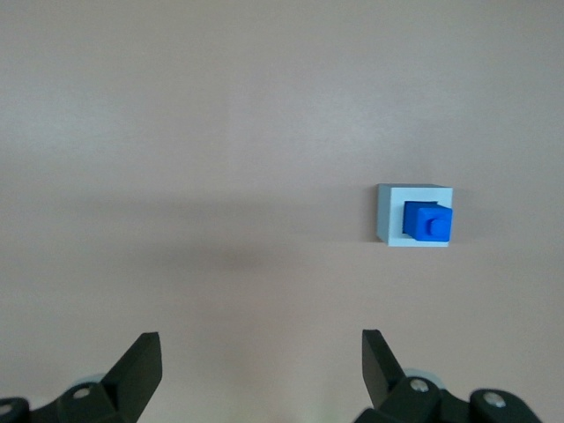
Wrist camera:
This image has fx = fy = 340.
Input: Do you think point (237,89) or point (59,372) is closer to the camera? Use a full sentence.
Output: Of the two, point (237,89) and point (59,372), the one nearest the camera is point (237,89).
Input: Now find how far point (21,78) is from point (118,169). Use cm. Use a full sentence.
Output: Point (118,169) and point (21,78) sit about 21.7 cm from each other.
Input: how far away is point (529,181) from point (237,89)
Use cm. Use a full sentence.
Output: Measured point to point, point (237,89) and point (529,181) are 51.7 cm apart.
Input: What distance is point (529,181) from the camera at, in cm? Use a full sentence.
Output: The picture puts point (529,181) at a depth of 57.3 cm.
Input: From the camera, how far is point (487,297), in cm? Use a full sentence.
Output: The picture puts point (487,297) at a depth of 60.6 cm.
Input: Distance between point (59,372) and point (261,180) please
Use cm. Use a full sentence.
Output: The straight-line distance between point (59,372) and point (261,180) is 54.7 cm.
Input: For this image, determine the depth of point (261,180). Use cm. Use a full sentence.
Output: From the lens, point (261,180) is about 58.6 cm away.
